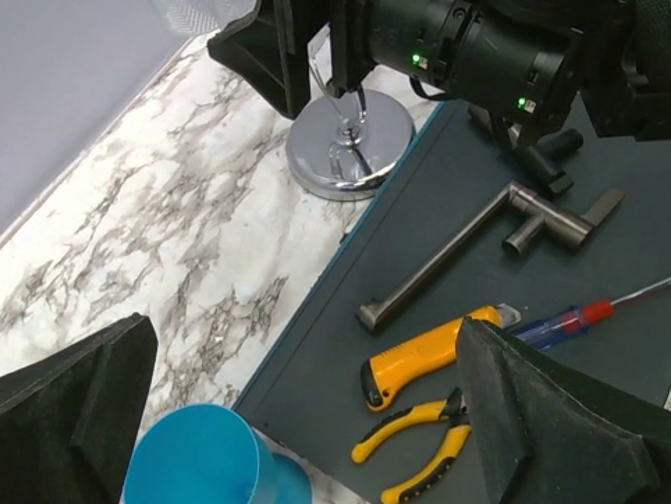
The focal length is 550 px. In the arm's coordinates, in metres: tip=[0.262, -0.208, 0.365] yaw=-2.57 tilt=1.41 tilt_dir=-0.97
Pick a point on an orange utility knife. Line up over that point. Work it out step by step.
Orange utility knife: pixel (418, 357)
Spot straight below the gripper: (386, 489)
Error right in the picture: about 0.032 m
Error up in the picture: about 0.096 m
Picture right, in the arm's axes = (cos(yaw), sin(yaw)) = (cos(-2.57), sin(-2.57)) = (-0.841, -0.541)
Picture up, in the arm's axes = (-sin(yaw), cos(yaw)) = (0.541, -0.841)
Move = error right * picture right + error up * picture up = 0.032 * (-0.841, -0.541) + 0.096 * (0.541, -0.841) = (0.025, -0.098) m
New position = tip + move = (0.262, -0.208) + (0.025, -0.098) = (0.287, -0.306) m
Length of the move = sqrt(0.025^2 + (-0.098)^2) = 0.101 m
Already lined up (within 0.02 m)? 0.101 >= 0.02, so no
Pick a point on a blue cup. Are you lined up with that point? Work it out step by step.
Blue cup: pixel (205, 486)
Spot straight below the gripper: (386, 489)
Error right in the picture: about -0.126 m
Error up in the picture: about 0.000 m
Picture right, in the arm's axes = (cos(yaw), sin(yaw)) = (cos(-2.57), sin(-2.57)) = (-0.841, -0.541)
Picture up, in the arm's axes = (-sin(yaw), cos(yaw)) = (0.541, -0.841)
Move = error right * picture right + error up * picture up = -0.126 * (-0.841, -0.541) + 0.000 * (0.541, -0.841) = (0.106, 0.068) m
New position = tip + move = (0.262, -0.208) + (0.106, 0.068) = (0.368, -0.140) m
Length of the move = sqrt(0.106^2 + 0.068^2) = 0.126 m
Lined up (within 0.02 m)? 0.126 >= 0.02, so no
